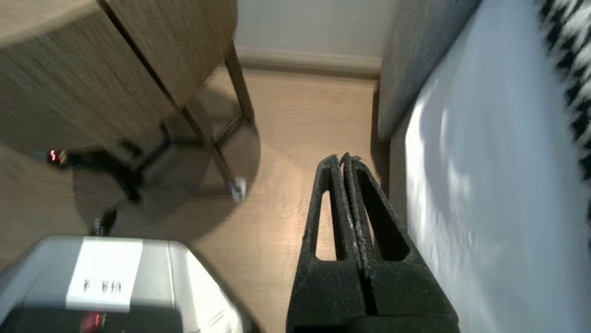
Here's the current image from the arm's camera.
quick check: point (280, 192) or point (476, 188) closer to cam? Reply in plain English.
Looks like point (476, 188).

How far from the camera would you say the bed at (485, 184) is, in meters? Reply in plain English.
The depth is 0.245 metres.

What's the z-distance of point (75, 115) from the camera, in meters? Reply in plain English.
0.297 metres, roughly.

I want to know how far point (197, 70) is from the camera. Report lengths in meters. Reply in plain English.
0.367 metres, roughly.

